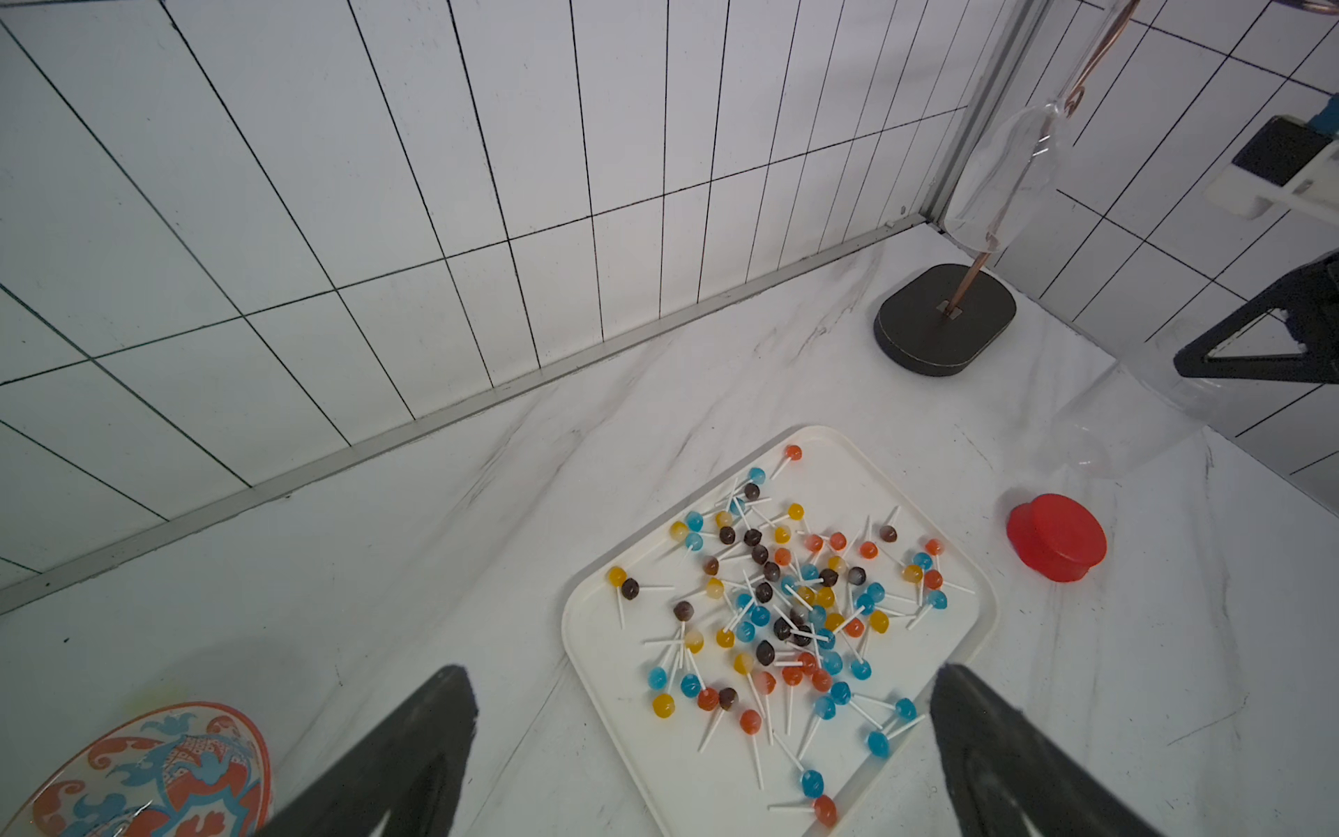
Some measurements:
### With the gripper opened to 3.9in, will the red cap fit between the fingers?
yes

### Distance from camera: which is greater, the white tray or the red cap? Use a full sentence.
For the white tray versus the red cap, the deeper object is the red cap.

